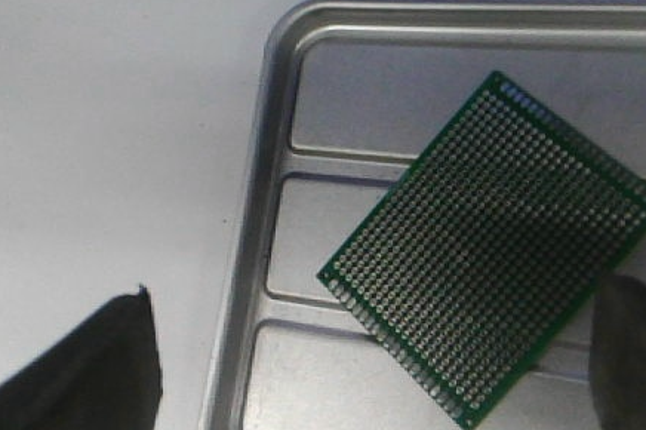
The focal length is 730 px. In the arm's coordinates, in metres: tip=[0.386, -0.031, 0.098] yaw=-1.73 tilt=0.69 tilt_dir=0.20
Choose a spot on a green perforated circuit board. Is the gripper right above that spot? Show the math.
Green perforated circuit board: pixel (488, 245)
Going straight down, the gripper lands at: (470, 343)
Gap right in the image ~ 0.006 m
Gap up in the image ~ 0.025 m
Image right, in the arm's axes = (cos(yaw), sin(yaw)) = (cos(-1.73), sin(-1.73)) = (-0.159, -0.987)
Image up, in the arm's axes = (-sin(yaw), cos(yaw)) = (0.987, -0.159)
Move = gap right * image right + gap up * image up = 0.006 * (-0.159, -0.987) + 0.025 * (0.987, -0.159) = (0.024, -0.010) m
Goal = tip + move = (0.386, -0.031) + (0.024, -0.010) = (0.410, -0.041) m
Length of the move = sqrt(0.024**2 + (-0.010)**2) = 0.026 m
Lined up (within 0.02 m)? 0.026 >= 0.02, so no
